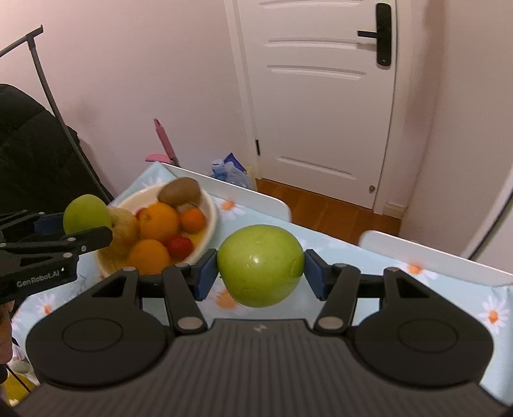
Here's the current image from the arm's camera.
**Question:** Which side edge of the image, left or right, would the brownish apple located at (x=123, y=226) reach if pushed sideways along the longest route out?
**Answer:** Right

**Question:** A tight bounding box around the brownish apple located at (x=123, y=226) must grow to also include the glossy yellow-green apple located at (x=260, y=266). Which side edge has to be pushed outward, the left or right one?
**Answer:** Right

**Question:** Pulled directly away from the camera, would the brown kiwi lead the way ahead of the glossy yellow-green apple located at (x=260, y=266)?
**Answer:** Yes

